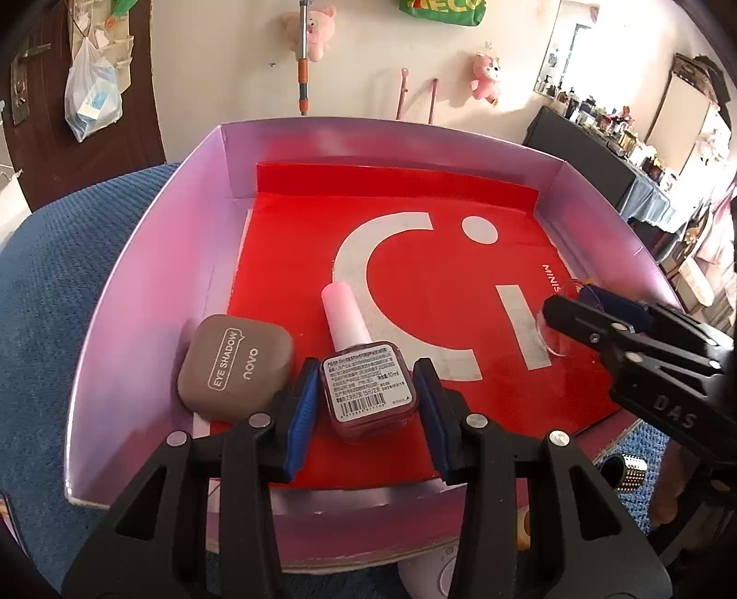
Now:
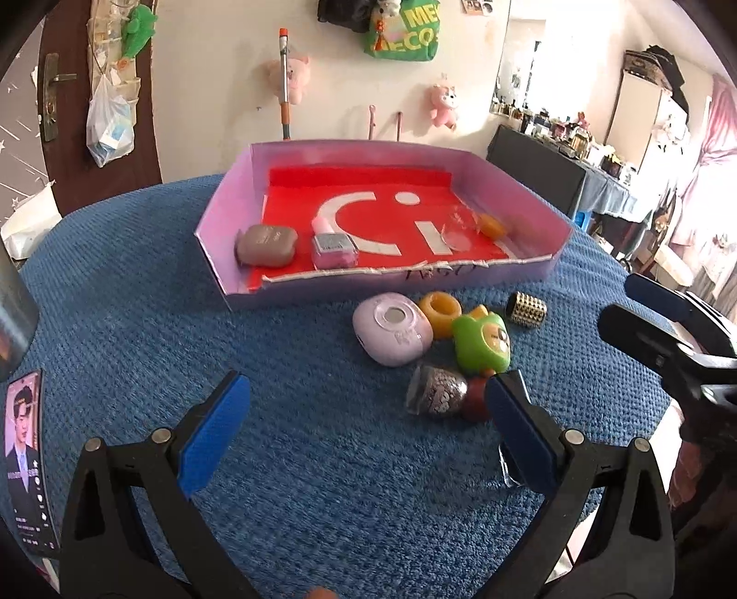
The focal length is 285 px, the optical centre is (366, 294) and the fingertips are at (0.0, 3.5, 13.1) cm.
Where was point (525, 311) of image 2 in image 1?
[629, 481]
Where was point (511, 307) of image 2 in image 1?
[617, 477]
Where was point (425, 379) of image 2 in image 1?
out of view
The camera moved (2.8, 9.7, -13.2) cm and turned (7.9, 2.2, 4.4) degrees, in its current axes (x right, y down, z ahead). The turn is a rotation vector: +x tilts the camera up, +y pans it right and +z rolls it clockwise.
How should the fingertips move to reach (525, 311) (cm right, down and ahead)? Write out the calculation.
Match in image 1: (629, 481)
Lens distortion: too large to triangulate
Depth by eye ≈ 20.5 cm
Right of the camera ≈ 13.0 cm
Down from the camera ≈ 1.4 cm
Offset = (right, down, depth) − fingertips = (13.0, 1.4, 20.5) − (0.0, 3.5, 13.1) = (13.0, -2.1, 7.4) cm
Would the fingertips close on that exact spot? no
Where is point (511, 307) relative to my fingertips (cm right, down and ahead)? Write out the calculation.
Match in image 1: (617, 477)
Lens distortion: too large to triangulate
Depth by eye ≈ 21.1 cm
Right of the camera ≈ 11.9 cm
Down from the camera ≈ 1.1 cm
Offset = (right, down, depth) − fingertips = (11.9, 1.1, 21.1) − (0.0, 3.5, 13.1) = (11.9, -2.4, 8.0) cm
Would the fingertips close on that exact spot? no
